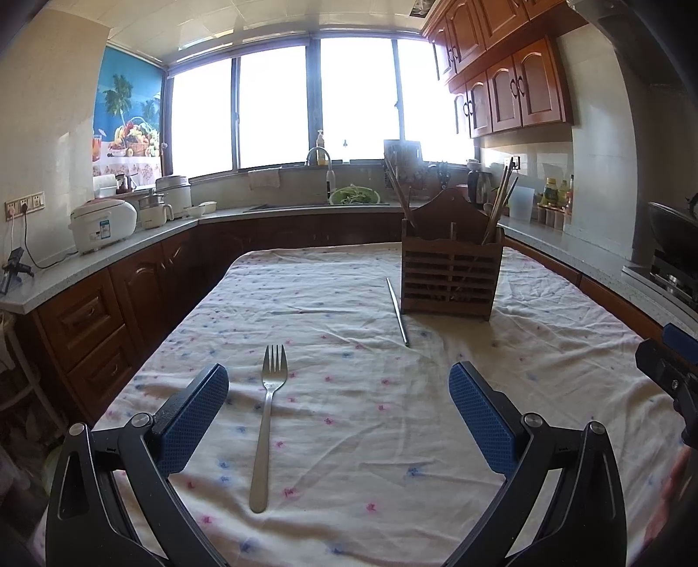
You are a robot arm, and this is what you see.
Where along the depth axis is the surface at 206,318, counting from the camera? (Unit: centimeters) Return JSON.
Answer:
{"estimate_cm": 39.3}
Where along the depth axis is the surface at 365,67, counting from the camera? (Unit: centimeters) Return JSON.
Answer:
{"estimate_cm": 162.4}
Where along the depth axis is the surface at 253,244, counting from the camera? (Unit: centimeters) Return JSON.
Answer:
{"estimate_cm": 141.7}
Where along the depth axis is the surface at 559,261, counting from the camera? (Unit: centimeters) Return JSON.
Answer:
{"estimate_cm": 55.0}
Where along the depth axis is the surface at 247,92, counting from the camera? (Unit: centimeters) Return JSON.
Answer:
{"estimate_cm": 171.5}
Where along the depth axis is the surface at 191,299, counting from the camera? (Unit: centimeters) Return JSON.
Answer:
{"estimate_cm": 133.1}
